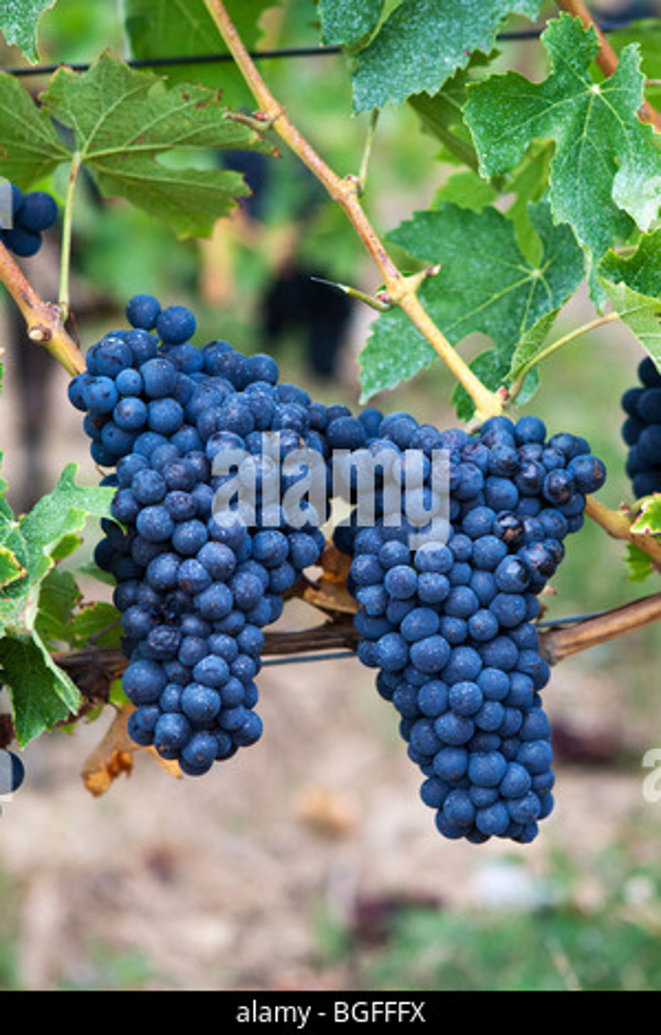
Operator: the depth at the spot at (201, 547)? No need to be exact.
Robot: 573 millimetres.
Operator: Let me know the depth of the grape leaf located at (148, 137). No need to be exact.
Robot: 675 millimetres.
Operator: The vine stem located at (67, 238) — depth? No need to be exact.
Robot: 649 millimetres.
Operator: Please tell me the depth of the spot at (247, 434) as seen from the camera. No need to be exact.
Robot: 592 millimetres.
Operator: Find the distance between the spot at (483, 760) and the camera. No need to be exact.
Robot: 587 millimetres.
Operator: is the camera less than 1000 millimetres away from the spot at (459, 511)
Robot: Yes.
